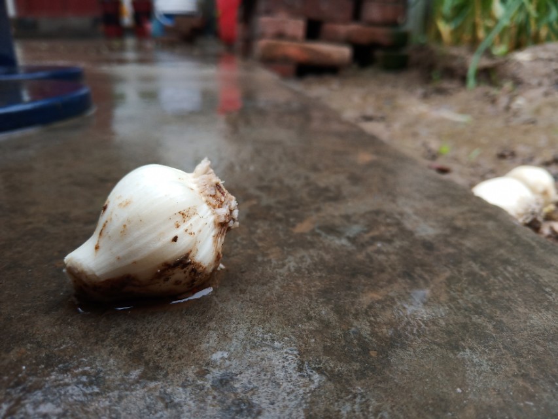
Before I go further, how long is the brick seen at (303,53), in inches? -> 8.7 inches end to end.
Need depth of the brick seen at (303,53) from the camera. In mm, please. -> Roughly 1556 millimetres.
